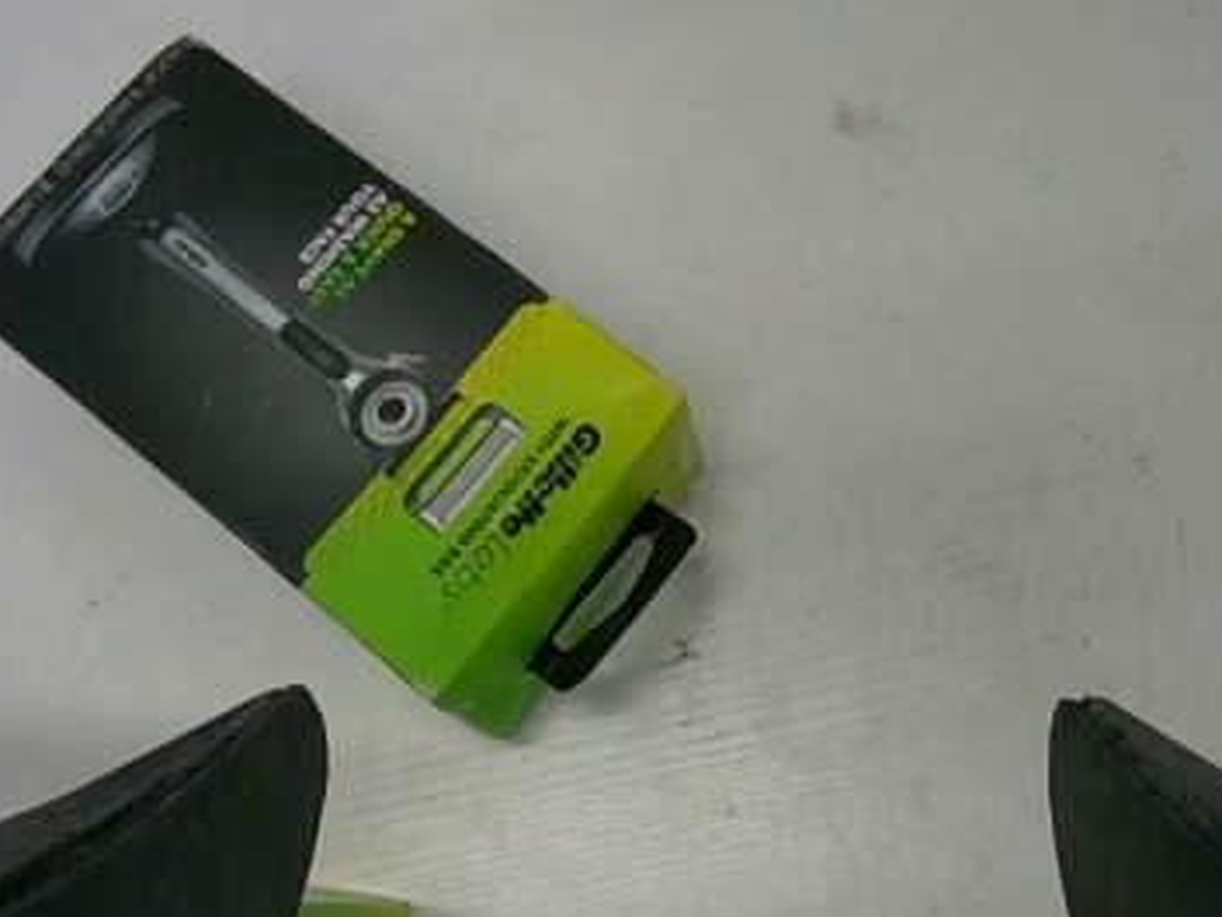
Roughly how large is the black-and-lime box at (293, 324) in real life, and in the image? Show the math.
Physical span ≈ 19.9 cm
Edge pixels: (76, 141), (636, 613)
Span in pixels = sqrt((636 - 76)^2 + (613 - 141)^2) = 732 px
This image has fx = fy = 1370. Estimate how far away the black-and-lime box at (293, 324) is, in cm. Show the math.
Depth = focal length * physical span / span in pixels = 1370 * 19.9 / 732 = 37.2 cm
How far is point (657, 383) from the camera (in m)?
0.337
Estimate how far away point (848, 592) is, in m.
0.376
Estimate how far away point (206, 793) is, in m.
0.116
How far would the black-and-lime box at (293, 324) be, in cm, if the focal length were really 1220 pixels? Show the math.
Depth = focal length * physical span / span in pixels = 1220 * 19.9 / 732 = 33.2 cm
